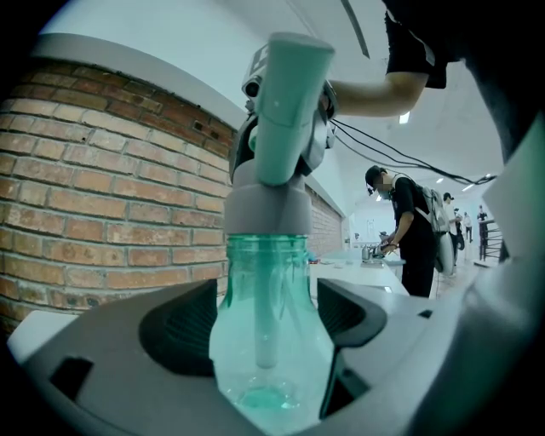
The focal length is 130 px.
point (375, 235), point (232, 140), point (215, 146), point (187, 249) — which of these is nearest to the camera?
point (187, 249)

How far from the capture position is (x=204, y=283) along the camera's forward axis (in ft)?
0.234

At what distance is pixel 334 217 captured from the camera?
6.906ft

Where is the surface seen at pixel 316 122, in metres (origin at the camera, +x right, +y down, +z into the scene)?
(0.035, -0.073, 0.081)

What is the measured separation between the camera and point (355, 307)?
47mm

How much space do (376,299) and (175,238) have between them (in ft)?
1.404

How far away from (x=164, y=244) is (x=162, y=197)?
13.5 centimetres

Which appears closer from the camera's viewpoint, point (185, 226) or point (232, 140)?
point (185, 226)

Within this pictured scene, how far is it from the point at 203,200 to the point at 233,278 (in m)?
0.402

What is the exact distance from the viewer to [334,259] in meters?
1.036

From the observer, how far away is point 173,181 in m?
0.326

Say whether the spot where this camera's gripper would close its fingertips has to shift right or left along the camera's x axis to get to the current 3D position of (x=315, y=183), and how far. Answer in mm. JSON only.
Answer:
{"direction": "right", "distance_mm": 378}

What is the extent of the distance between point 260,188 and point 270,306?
0.067 meters

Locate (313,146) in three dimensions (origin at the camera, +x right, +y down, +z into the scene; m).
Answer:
(0.029, -0.048, 0.078)

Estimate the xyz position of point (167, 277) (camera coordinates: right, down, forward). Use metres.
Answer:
(-0.288, 0.167, 0.284)

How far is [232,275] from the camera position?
71 millimetres

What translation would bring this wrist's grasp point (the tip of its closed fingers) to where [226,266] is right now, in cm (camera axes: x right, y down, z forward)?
(-16.9, 12.6, 33.7)

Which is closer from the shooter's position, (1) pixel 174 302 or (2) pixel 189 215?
(1) pixel 174 302

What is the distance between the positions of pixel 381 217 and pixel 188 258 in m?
4.119

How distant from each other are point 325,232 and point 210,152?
1.533 metres

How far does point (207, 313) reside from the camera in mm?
65

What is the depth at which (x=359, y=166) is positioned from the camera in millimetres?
2723

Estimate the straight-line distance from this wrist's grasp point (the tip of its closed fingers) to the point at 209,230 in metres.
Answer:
0.371

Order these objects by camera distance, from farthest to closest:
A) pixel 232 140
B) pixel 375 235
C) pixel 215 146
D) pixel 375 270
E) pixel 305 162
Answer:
pixel 375 235, pixel 375 270, pixel 232 140, pixel 215 146, pixel 305 162

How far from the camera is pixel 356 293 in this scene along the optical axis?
56 millimetres

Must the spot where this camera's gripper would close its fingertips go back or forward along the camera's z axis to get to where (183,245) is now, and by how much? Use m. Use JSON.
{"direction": "forward", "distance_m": 0.227}

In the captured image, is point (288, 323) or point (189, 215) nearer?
point (288, 323)
